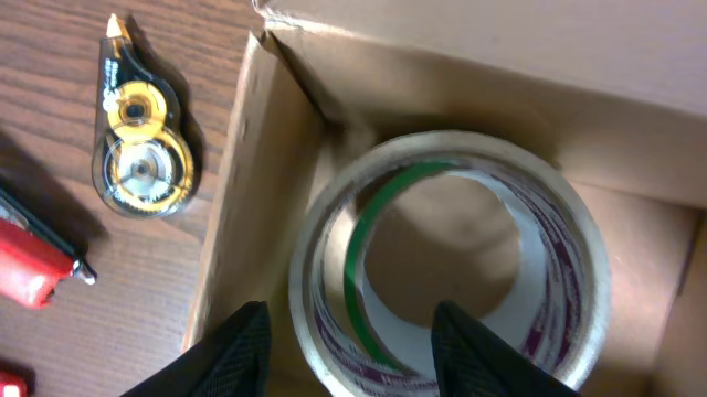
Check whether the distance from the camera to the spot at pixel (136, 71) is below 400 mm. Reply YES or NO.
YES
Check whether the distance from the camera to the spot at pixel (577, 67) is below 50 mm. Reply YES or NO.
NO
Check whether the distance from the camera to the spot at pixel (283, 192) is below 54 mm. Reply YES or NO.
NO
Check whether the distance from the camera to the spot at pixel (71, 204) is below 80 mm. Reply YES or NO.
NO
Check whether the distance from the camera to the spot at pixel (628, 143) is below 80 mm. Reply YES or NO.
NO
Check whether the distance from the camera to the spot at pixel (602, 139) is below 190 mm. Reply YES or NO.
YES
